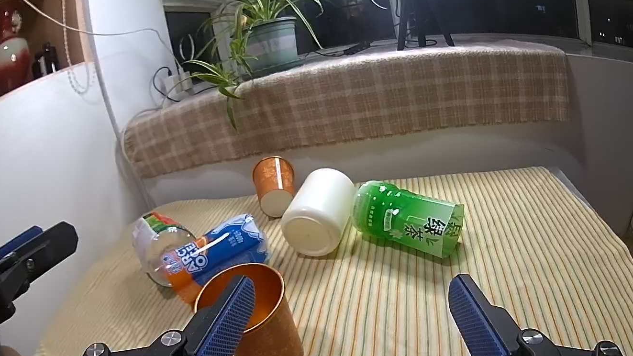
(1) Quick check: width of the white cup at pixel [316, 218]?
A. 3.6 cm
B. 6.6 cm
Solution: B.
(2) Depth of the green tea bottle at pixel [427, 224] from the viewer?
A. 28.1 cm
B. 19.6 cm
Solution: A.
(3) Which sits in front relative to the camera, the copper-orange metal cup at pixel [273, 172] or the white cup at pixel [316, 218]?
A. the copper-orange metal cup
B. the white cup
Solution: B.
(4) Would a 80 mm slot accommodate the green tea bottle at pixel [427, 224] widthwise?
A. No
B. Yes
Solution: B.
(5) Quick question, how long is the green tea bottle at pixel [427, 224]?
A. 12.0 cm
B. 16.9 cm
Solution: A.
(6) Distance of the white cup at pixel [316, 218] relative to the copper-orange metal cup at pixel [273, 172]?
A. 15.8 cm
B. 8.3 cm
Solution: A.
